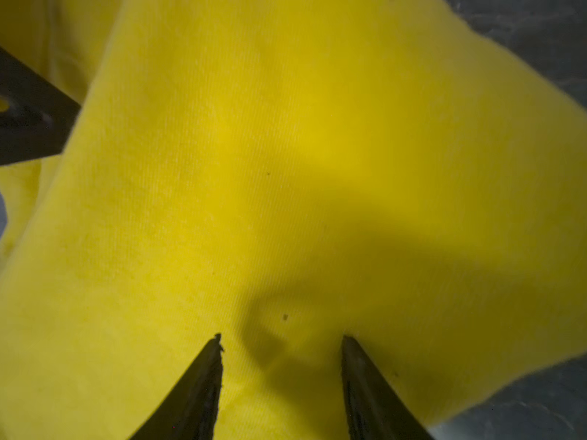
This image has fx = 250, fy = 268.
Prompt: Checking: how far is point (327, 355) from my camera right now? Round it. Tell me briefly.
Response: About 4 inches from the camera.

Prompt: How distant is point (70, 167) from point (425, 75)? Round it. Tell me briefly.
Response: Somewhere around 6 inches.

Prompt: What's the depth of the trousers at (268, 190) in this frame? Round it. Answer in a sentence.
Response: The depth is 4 inches.

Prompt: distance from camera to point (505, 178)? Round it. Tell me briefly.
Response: Looks like 3 inches.

